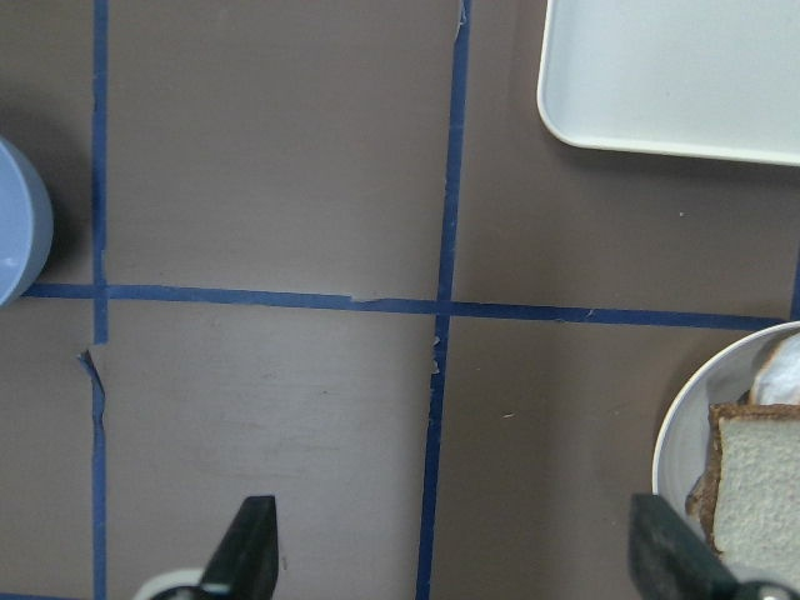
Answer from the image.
State the lateral offset of the bread at (751, 480) with respect to the gripper tips. Report lengths in millimetres. Tell me briefly.
219 mm to the right, more or less.
How far into the scene is the bread at (751, 480), counting from the camera? Report lengths in millimetres. Tell me briefly.
386 mm, roughly.
